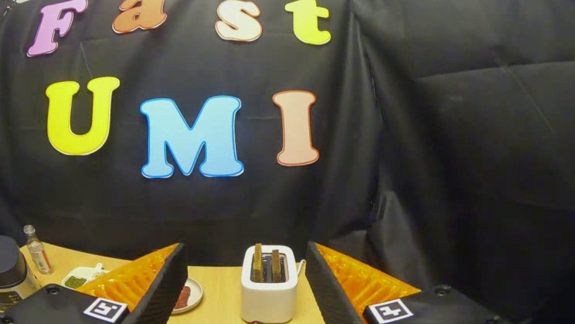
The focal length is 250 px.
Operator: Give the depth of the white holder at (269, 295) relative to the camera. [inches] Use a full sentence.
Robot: In this image, the depth of the white holder at (269, 295) is roughly 17.9 inches.
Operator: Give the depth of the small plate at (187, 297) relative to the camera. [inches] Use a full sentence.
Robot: In this image, the depth of the small plate at (187, 297) is roughly 22.3 inches.
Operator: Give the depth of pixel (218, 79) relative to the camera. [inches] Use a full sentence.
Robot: In this image, the depth of pixel (218, 79) is roughly 33.3 inches.
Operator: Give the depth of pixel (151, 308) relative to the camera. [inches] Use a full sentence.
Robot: In this image, the depth of pixel (151, 308) is roughly 2.9 inches.
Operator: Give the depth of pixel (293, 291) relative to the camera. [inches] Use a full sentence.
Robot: In this image, the depth of pixel (293, 291) is roughly 18.6 inches.
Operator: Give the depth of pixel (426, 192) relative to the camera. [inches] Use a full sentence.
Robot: In this image, the depth of pixel (426, 192) is roughly 30.2 inches.
